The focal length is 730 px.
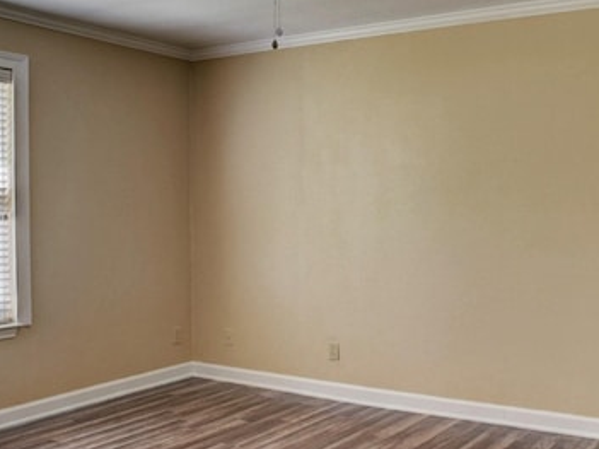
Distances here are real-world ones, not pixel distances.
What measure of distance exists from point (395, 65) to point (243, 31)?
43.7 inches

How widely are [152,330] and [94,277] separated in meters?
0.67

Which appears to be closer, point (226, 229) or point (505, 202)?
point (505, 202)

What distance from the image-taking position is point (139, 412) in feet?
16.3

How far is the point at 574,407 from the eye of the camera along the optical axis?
4.17 m

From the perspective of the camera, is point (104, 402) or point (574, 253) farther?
point (104, 402)

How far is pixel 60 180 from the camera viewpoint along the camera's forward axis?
5.07 meters

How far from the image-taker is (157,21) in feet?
16.6

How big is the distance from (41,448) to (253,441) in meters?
1.17

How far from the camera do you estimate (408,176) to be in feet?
15.9

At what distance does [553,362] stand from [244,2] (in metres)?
2.83

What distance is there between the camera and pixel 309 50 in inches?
211

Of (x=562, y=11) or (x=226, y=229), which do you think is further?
(x=226, y=229)

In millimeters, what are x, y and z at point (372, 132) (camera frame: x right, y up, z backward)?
(505, 623, -5034)

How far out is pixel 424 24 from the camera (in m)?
4.78

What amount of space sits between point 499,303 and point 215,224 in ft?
7.94

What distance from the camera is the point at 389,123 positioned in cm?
495

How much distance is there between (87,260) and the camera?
206 inches

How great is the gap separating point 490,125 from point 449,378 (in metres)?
1.64

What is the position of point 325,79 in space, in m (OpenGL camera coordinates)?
(0.19, 1.01, -5.29)

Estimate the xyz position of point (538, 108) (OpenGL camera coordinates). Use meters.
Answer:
(1.43, 0.70, -4.32)
